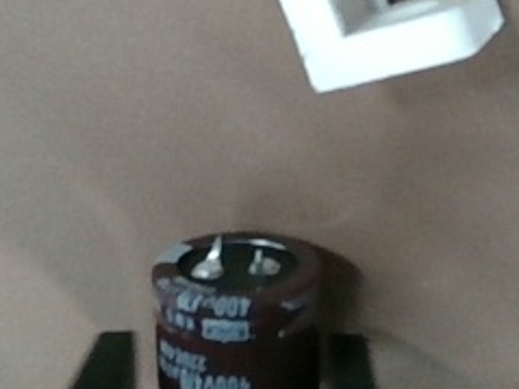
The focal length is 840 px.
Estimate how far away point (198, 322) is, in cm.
13.3
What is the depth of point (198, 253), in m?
0.153
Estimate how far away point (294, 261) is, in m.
0.149
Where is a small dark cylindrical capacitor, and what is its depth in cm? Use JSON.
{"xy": [233, 294], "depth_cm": 13.4}
